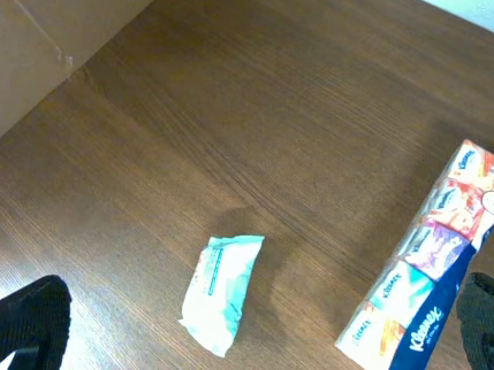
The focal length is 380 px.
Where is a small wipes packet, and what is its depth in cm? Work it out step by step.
Pixel: (217, 290)
Endpoints: (202, 345), (232, 238)
Apparent size = sqrt((232 - 202)**2 + (345 - 238)**2) = 111 px
True size ~ 11.1 cm
Distance from the camera = focal length * true size / apparent size = 380 * 11.1 / 111 = 38.0 cm
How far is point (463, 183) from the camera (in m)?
0.394
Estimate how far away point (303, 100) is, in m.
0.524
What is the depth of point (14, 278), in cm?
45.3
